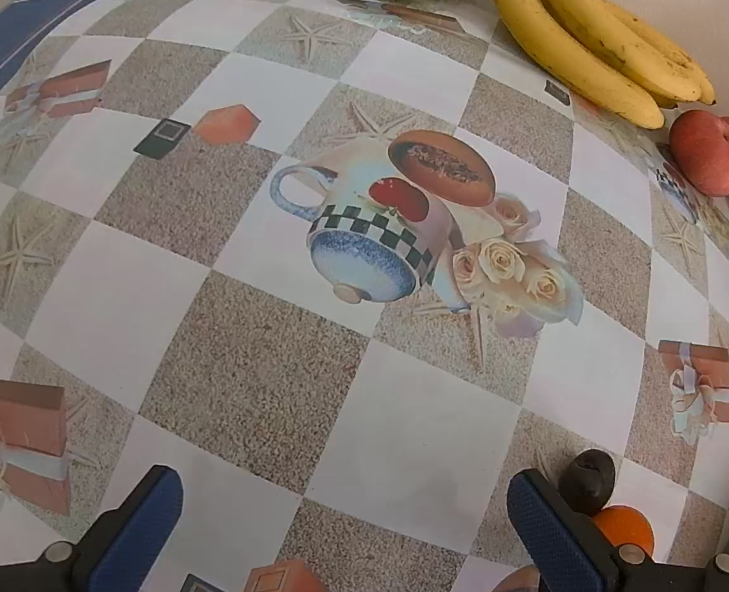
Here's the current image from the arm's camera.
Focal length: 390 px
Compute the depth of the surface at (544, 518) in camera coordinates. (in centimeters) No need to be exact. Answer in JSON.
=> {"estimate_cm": 8}
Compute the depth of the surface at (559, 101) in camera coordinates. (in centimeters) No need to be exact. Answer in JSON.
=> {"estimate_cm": 22}
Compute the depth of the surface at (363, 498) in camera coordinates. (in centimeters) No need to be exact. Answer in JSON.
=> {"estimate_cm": 12}
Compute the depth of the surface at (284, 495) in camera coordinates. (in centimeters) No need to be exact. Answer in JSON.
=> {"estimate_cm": 12}
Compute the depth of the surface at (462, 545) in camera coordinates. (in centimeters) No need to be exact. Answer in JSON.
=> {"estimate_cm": 12}
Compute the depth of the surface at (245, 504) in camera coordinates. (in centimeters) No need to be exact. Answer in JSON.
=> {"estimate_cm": 11}
